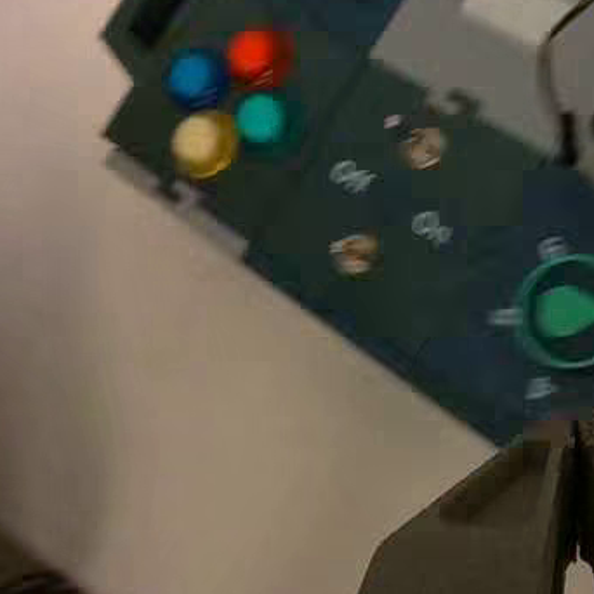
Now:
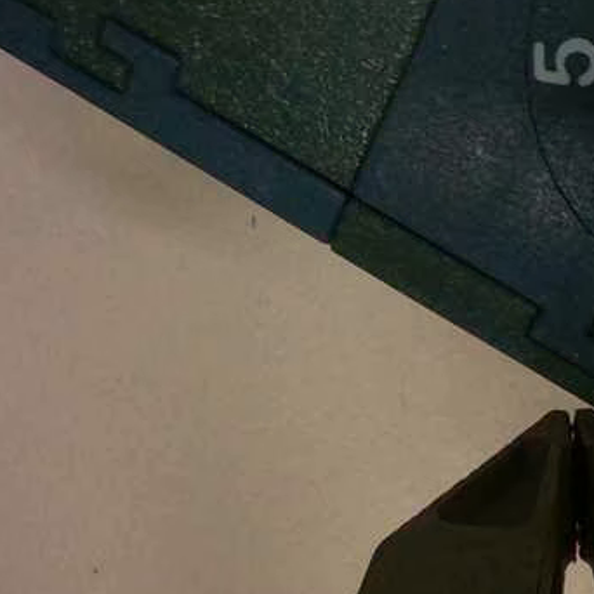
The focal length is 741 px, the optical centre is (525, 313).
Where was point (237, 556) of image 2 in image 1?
[381, 435]
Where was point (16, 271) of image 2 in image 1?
hidden
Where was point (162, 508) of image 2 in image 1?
[339, 400]
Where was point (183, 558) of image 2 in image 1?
[342, 436]
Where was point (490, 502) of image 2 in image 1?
on the gripper
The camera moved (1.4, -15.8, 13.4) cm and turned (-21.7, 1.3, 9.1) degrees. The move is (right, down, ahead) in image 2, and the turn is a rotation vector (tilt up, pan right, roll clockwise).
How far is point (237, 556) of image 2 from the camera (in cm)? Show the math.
In image 1: (381, 435)
Lens distortion: small
With the camera's turn undone = (381, 435) rotated by (21.7, -1.3, -9.1) degrees = (361, 175)
Disparity in y = 175 - 556 = -381 px
Pixels from centre = 175 - 313 = -138 px
Depth = (focal length × move down - pixels from centre × move ahead) / disparity = (741 × (-15.8) - (-138) × 13.4) / (-381) = (-11707.8 - (-1849.2)) / (-381) = -9858.6 / (-381) = 25.9 cm
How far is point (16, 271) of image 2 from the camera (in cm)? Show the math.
In image 1: hidden, so can't triangulate
Depth ≈ 25.2 cm
